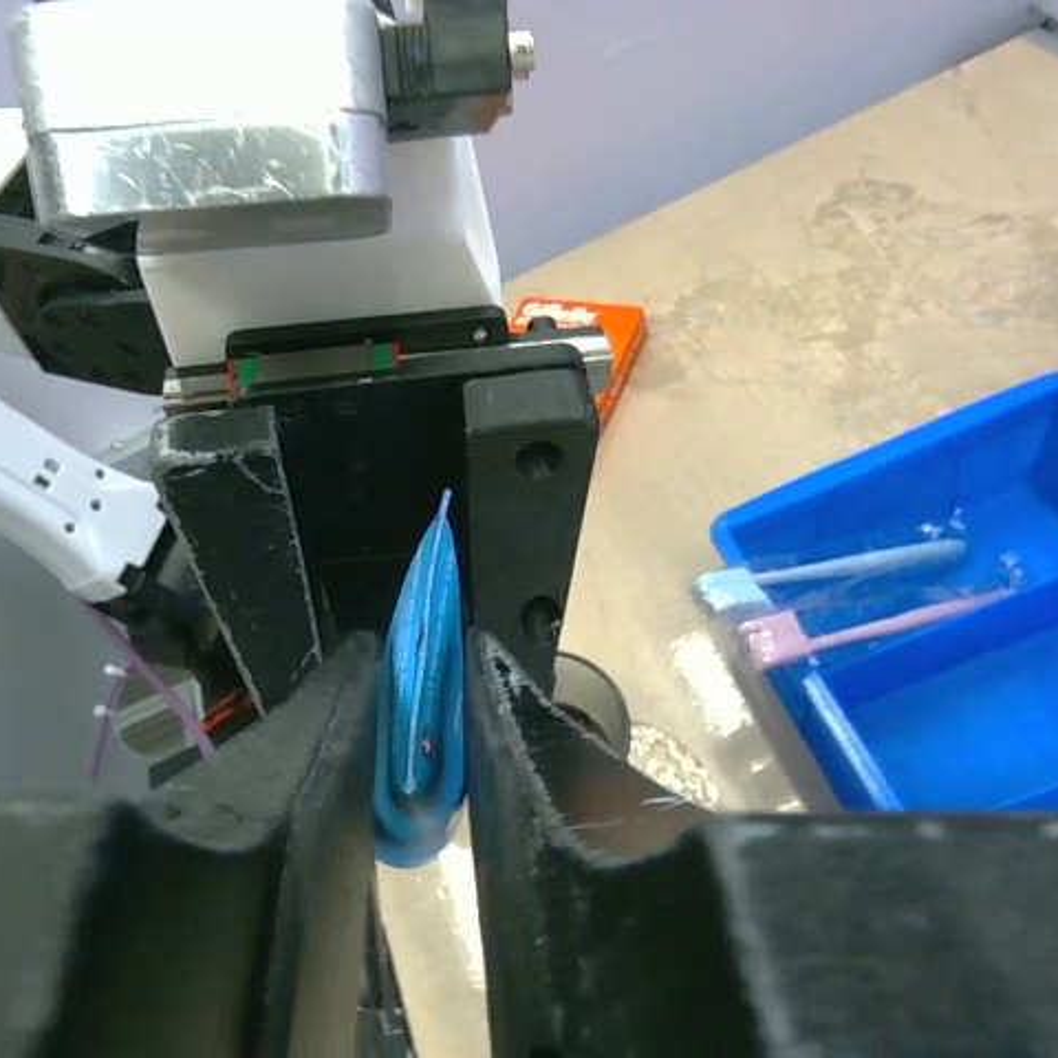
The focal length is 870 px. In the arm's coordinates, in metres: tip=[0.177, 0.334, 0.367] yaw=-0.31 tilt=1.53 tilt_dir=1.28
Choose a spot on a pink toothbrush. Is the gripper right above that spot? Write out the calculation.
Pink toothbrush: at (774, 640)
Going straight down, the gripper lands at: (657, 997)
Offset right in the image ≈ 0.082 m
Offset up in the image ≈ 0.121 m
Image right, in the arm's axes = (cos(yaw), sin(yaw)) = (cos(-0.31), sin(-0.31)) = (0.952, -0.305)
Image up, in the arm's axes = (-sin(yaw), cos(yaw)) = (0.305, 0.952)
Move = offset right × image right + offset up × image up = 0.082 × (0.952, -0.305) + 0.121 × (0.305, 0.952) = (0.115, 0.090) m
Goal = tip + move = (0.177, 0.334) + (0.115, 0.090) = (0.292, 0.424) m
Length of the move = √(0.115² + 0.090²) = 0.146 m
Lined up (within 0.02 m)? 0.146 ≥ 0.02, so no
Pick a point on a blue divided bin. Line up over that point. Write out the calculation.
Blue divided bin: at (975, 710)
Going straight down, the gripper lands at: (657, 997)
Offset right in the image ≈ 0.177 m
Offset up in the image ≈ 0.119 m
Image right, in the arm's axes = (cos(yaw), sin(yaw)) = (cos(-0.31), sin(-0.31)) = (0.952, -0.305)
Image up, in the arm's axes = (-sin(yaw), cos(yaw)) = (0.305, 0.952)
Move = offset right × image right + offset up × image up = 0.177 × (0.952, -0.305) + 0.119 × (0.305, 0.952) = (0.205, 0.059) m
Goal = tip + move = (0.177, 0.334) + (0.205, 0.059) = (0.382, 0.393) m
Length of the move = √(0.205² + 0.059²) = 0.213 m
Lined up before the move (within 0.02 m)? 0.213 ≥ 0.02, so no
